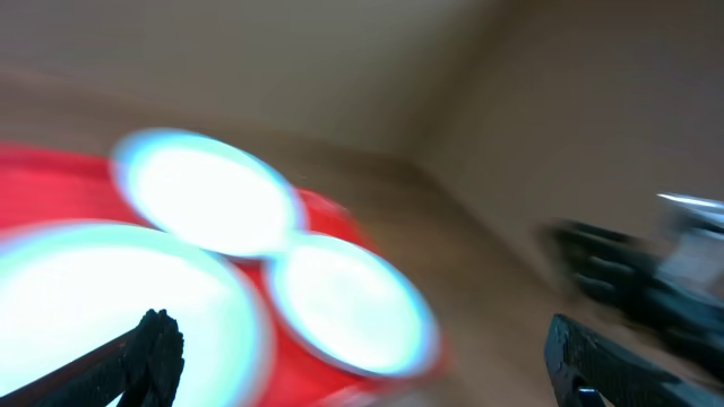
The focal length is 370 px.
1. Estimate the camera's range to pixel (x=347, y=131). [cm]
I'd estimate 83.8 cm.
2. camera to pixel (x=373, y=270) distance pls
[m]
Roughly 0.466 m.
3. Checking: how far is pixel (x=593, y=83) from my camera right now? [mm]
That's 799 mm.
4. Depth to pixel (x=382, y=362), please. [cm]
Maybe 35.7 cm.
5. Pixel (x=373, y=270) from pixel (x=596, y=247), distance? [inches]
Best guess: 9.6 in.
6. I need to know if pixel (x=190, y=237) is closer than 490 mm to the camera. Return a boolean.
true
